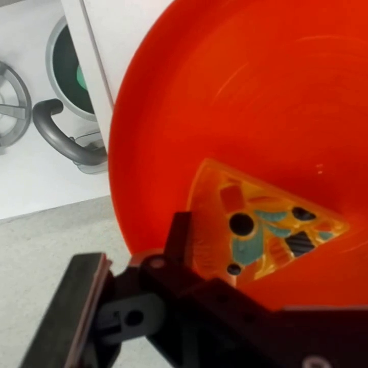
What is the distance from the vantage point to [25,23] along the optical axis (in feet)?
1.87

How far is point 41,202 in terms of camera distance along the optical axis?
2.048 ft

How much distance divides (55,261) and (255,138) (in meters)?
1.11

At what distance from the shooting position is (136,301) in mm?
112

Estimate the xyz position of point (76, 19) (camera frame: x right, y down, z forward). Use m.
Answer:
(-0.048, -0.074, 0.176)

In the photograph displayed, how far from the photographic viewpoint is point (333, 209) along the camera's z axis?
0.17m

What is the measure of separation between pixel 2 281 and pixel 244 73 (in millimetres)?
1248

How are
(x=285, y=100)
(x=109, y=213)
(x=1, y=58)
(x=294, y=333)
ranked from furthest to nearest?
1. (x=109, y=213)
2. (x=1, y=58)
3. (x=285, y=100)
4. (x=294, y=333)

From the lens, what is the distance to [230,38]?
0.524 ft

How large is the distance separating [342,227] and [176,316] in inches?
3.74

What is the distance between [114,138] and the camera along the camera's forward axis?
0.540 feet

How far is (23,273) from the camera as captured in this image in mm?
1197

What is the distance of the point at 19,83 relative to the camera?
1.916 ft

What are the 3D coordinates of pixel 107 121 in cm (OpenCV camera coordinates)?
(-3.6, -3.0, 18.5)

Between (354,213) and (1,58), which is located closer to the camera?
(354,213)

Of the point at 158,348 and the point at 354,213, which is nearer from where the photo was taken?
the point at 158,348

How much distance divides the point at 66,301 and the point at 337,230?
4.51 inches

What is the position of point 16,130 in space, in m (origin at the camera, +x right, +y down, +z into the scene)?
(-0.250, -0.081, 0.600)

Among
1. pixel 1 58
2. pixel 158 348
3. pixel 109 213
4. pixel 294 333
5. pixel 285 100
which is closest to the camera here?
pixel 294 333

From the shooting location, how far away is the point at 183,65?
0.17 meters

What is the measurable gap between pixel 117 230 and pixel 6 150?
0.54 m

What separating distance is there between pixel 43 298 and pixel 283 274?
117.0 centimetres

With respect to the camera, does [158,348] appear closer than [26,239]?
Yes
